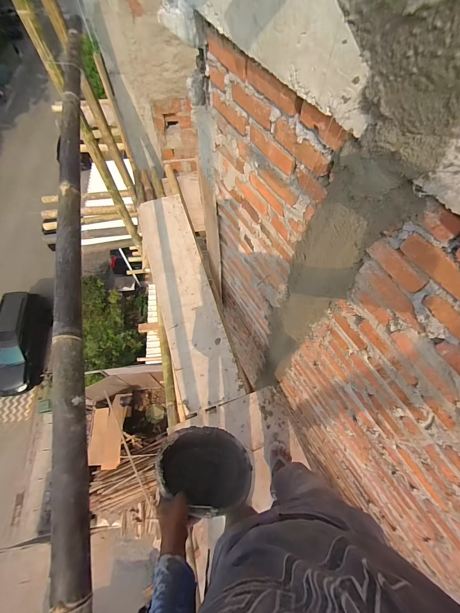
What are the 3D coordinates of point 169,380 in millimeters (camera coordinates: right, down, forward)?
(-371, 455, 1703)

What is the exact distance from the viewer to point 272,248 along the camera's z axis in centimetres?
107.0

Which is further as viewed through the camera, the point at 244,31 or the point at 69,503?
the point at 244,31

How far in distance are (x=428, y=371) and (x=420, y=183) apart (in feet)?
1.462

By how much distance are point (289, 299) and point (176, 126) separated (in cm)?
200.7

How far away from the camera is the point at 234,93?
0.843m

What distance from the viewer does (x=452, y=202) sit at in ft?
1.453

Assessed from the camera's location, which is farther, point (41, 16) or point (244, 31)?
point (41, 16)

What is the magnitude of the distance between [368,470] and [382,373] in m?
0.712

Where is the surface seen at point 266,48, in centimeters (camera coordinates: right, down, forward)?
(8.3, -58.4, 62.9)

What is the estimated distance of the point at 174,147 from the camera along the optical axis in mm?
2426

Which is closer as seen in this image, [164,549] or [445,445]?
[164,549]

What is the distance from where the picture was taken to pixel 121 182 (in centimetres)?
211.4

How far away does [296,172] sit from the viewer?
0.757 metres

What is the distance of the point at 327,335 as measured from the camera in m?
1.022

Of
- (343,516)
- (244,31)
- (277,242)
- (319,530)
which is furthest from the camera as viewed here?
(277,242)

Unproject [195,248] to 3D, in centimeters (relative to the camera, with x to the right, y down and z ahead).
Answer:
(-24.0, -39.7, 191.4)

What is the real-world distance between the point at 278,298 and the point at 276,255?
250 mm

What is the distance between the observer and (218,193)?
4.131 feet

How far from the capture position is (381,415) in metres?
0.948

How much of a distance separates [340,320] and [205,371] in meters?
0.900

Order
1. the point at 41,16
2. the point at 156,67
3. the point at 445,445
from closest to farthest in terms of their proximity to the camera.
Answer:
1. the point at 445,445
2. the point at 41,16
3. the point at 156,67

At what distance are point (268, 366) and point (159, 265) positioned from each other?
3.339 ft
